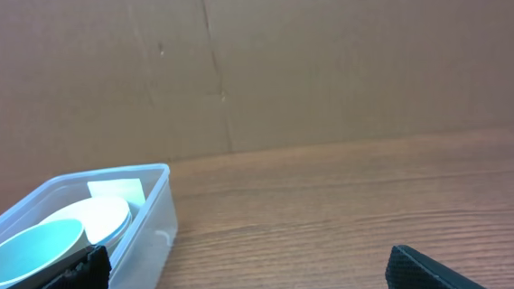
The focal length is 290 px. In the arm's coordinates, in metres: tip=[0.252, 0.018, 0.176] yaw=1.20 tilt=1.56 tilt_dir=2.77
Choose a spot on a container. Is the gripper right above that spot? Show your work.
Container: pixel (141, 251)
Going straight down, the gripper lands: below the image
Gap right in the image ~ -0.129 m
Gap up in the image ~ 0.161 m
Image right, in the arm's axes = (cos(yaw), sin(yaw)) = (cos(1.20), sin(1.20)) = (0.362, 0.932)
Image up, in the arm's axes = (-sin(yaw), cos(yaw)) = (-0.932, 0.362)
Move = gap right * image right + gap up * image up = -0.129 * (0.362, 0.932) + 0.161 * (-0.932, 0.362) = (-0.197, -0.062) m
Goal = tip + move = (0.252, 0.018) + (-0.197, -0.062) = (0.055, -0.044) m
Length of the move = sqrt((-0.197)**2 + (-0.062)**2) = 0.207 m
Lined up (within 0.02 m)? 0.207 >= 0.02, so no
